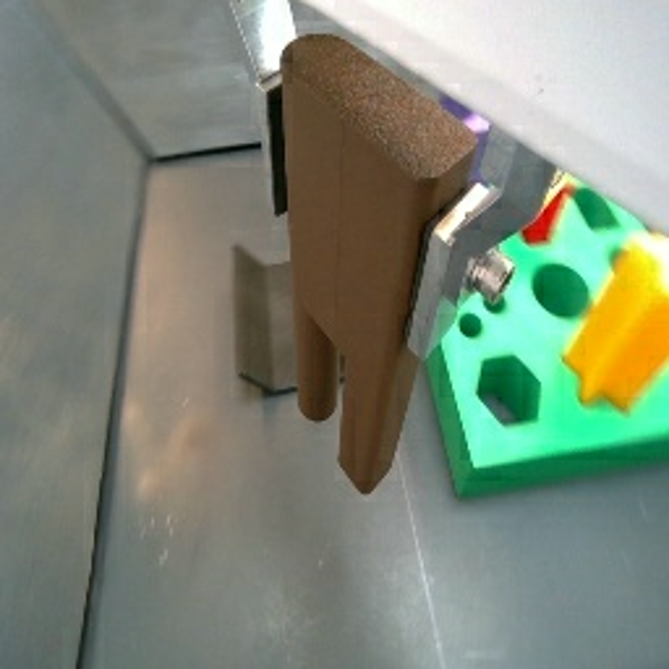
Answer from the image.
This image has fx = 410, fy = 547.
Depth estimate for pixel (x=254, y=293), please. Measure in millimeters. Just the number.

411

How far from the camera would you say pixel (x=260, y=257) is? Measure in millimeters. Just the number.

463

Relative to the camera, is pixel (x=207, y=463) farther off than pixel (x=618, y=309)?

yes

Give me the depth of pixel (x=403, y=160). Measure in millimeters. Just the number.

103

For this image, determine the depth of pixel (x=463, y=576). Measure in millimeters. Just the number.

310

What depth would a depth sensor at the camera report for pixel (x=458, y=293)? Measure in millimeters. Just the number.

114

